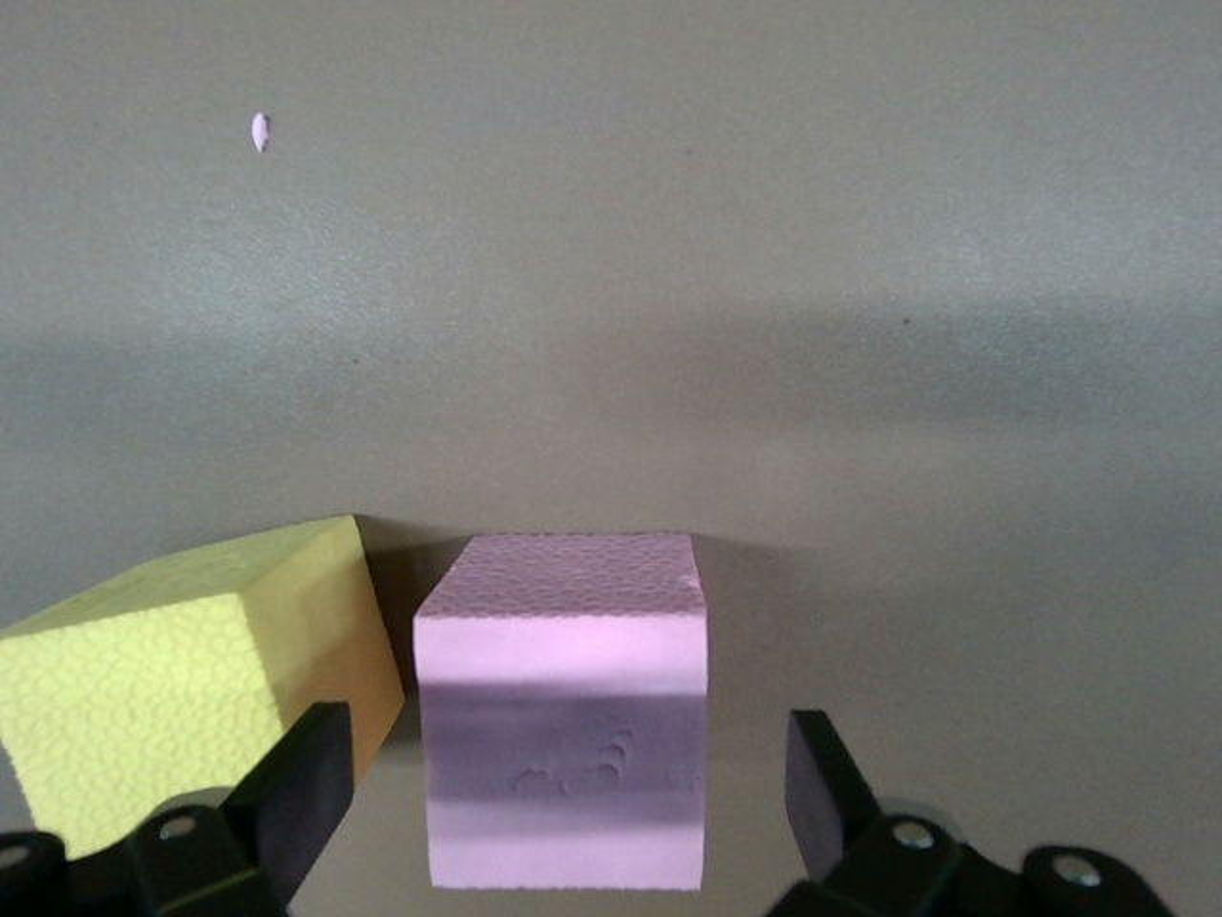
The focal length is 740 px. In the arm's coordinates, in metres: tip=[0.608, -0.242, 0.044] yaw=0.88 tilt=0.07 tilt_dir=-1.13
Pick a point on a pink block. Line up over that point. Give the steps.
Pink block: at (562, 644)
Going straight down, the gripper lands at: (570, 746)
Gap right in the image ≈ 0.000 m
Gap up in the image ≈ 0.028 m
Image right, in the arm's axes = (cos(yaw), sin(yaw)) = (cos(0.88), sin(0.88)) = (0.637, 0.771)
Image up, in the arm's axes = (-sin(yaw), cos(yaw)) = (-0.771, 0.637)
Move = gap right × image right + gap up × image up = 0.000 × (0.637, 0.771) + 0.028 × (-0.771, 0.637) = (-0.022, 0.018) m
Target = tip + move = (0.608, -0.242) + (-0.022, 0.018) = (0.586, -0.224) m
Distance to move = √((-0.022)² + 0.018²) = 0.028 m
Already lined up (within 0.02 m)? 0.028 ≥ 0.02, so no
